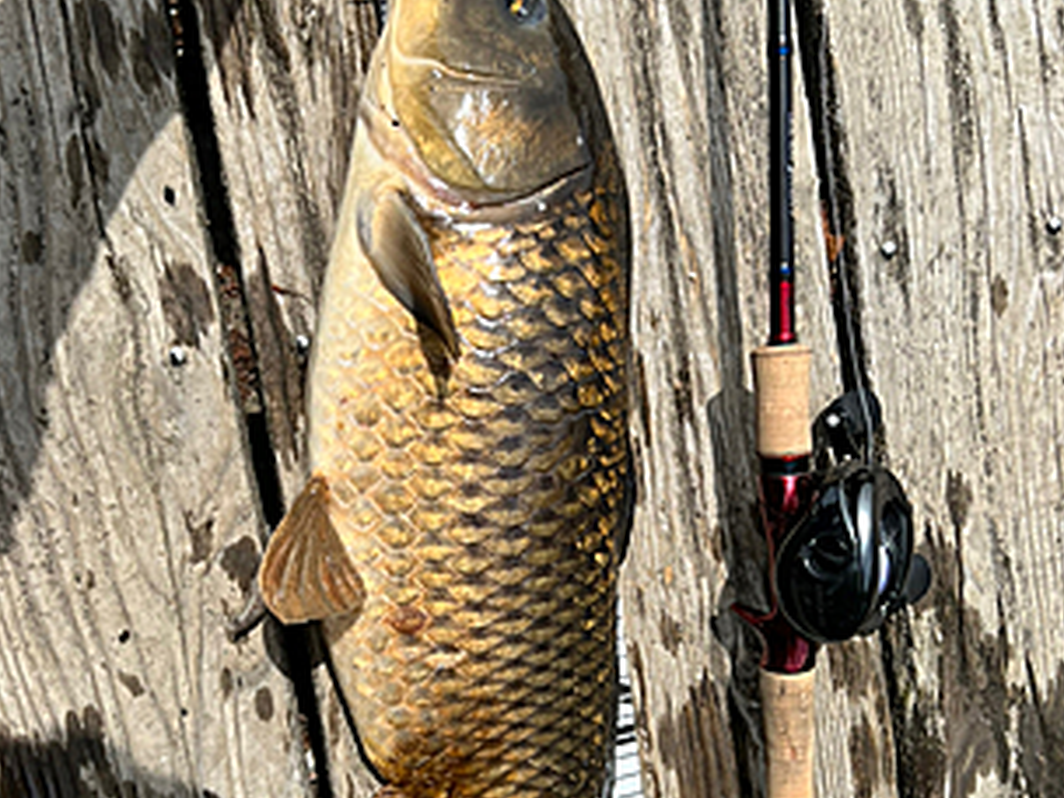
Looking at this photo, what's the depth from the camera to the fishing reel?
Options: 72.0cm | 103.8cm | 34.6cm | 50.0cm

72.0cm

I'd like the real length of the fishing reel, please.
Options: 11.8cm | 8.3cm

11.8cm

